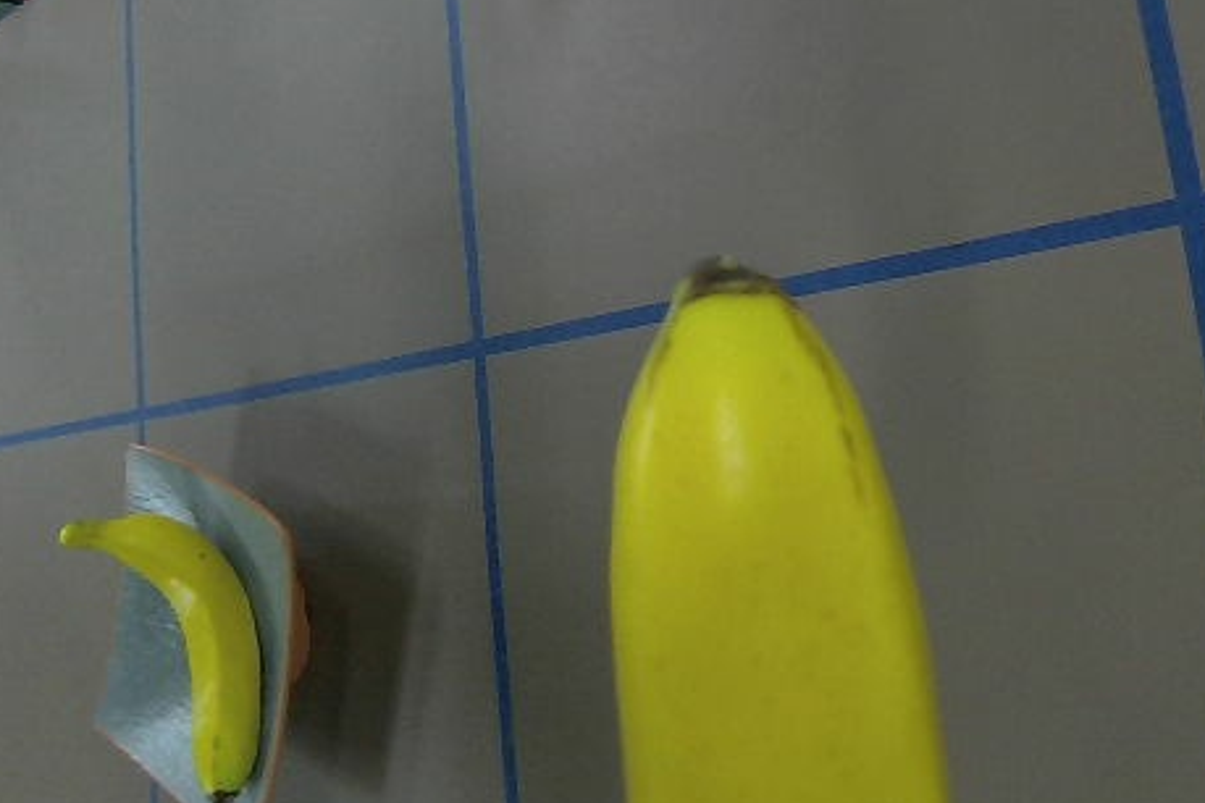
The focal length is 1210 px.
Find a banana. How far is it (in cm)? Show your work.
Position in the image: (775, 678)
Opposite edges: (612, 602), (912, 575)
Span in pixels = sqrt((912 - 612)**2 + (602 - 575)**2) = 301 px
Real span ~ 3.5 cm
Distance from the camera = focal length * real span / span in pixels = 1210 * 3.5 / 301 = 14.1 cm
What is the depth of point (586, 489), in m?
0.636
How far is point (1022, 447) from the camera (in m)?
0.483
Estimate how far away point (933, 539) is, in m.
0.506
